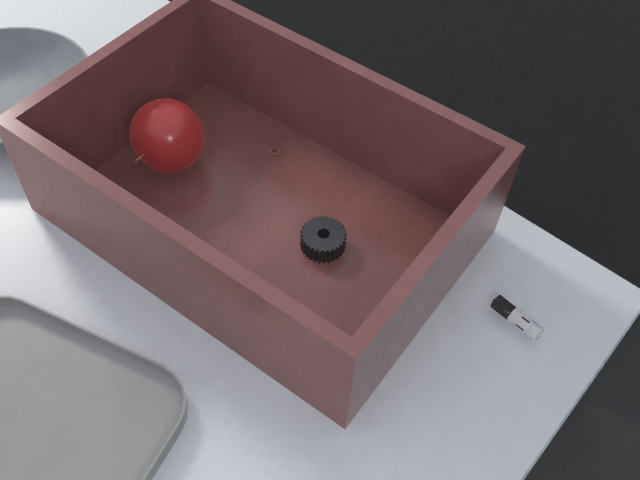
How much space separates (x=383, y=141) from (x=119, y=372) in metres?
0.330

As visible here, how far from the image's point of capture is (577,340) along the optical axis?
652 millimetres

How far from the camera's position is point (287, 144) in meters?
0.783

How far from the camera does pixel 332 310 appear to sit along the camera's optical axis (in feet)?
2.158

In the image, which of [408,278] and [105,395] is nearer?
[408,278]

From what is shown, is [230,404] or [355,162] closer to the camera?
[230,404]

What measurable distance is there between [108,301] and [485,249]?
361 millimetres

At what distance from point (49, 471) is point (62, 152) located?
0.255 metres

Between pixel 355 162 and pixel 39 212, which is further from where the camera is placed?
pixel 355 162

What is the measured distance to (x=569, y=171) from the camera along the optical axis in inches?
42.92

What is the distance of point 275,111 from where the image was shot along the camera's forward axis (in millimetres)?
795

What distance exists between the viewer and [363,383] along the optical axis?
0.560 metres

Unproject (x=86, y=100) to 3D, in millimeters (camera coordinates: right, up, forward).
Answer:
(-221, 132, 688)

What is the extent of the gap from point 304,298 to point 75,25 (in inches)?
19.26

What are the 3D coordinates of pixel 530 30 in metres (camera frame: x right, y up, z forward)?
(0.286, 0.285, 0.987)

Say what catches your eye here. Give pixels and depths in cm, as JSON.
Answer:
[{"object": "gear", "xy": [323, 239], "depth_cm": 68.3}]

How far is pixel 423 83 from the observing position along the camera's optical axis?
3.886 ft

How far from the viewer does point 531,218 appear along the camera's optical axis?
1205mm
